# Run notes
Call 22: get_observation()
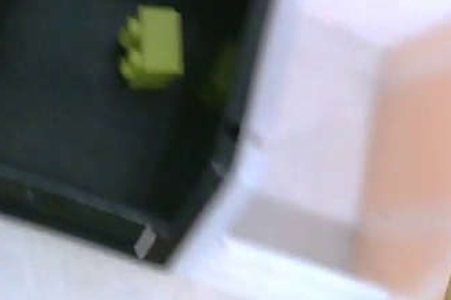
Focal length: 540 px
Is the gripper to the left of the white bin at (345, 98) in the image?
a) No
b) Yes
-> b
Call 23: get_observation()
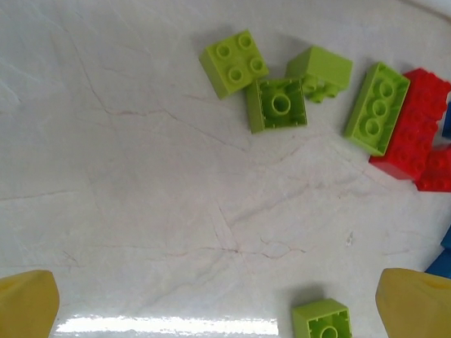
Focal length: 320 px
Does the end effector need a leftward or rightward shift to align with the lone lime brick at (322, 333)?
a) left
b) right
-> b
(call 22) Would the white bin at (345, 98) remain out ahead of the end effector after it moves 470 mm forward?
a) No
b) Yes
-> a
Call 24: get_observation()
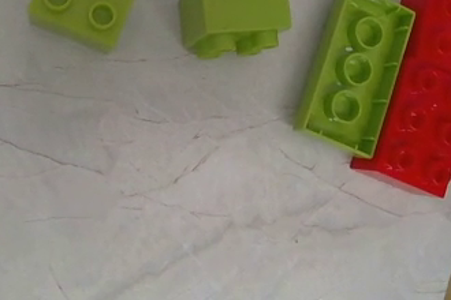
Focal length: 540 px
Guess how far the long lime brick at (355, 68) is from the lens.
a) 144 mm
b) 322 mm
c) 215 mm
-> c
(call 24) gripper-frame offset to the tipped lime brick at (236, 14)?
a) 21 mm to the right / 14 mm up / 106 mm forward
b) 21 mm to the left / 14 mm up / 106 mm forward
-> a
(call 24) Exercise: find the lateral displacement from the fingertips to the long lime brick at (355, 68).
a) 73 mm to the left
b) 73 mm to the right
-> b
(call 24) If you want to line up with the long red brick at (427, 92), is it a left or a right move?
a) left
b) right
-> b
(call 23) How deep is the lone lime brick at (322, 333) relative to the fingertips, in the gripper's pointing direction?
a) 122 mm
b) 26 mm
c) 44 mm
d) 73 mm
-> d
